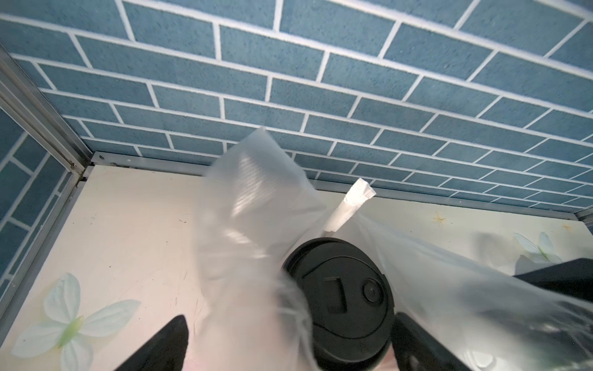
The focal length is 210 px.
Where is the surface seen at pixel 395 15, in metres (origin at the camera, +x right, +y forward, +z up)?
(0.106, 0.208, 0.172)

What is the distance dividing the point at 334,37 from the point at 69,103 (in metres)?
0.363

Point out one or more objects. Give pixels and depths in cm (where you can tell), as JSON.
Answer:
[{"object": "black-lid cup", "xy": [340, 295], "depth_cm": 14.3}, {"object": "carrier bag", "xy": [254, 205]}]

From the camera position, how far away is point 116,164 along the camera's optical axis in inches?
14.14

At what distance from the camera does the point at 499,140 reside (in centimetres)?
34.5

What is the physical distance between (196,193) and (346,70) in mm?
281

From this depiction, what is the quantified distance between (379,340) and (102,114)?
0.424 metres

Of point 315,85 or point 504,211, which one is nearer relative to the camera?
point 315,85

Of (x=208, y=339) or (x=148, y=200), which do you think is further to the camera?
(x=148, y=200)

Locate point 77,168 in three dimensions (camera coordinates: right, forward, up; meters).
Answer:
(-0.343, 0.336, 0.048)

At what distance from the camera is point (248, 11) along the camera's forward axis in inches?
8.09

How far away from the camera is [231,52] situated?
236mm

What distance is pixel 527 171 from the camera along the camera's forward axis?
0.411m

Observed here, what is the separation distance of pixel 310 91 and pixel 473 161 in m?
0.340

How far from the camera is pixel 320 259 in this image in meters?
0.153

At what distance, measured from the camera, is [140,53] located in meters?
0.236

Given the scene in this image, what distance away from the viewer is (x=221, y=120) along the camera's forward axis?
0.312 m

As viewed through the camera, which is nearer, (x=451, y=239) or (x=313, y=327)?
(x=313, y=327)
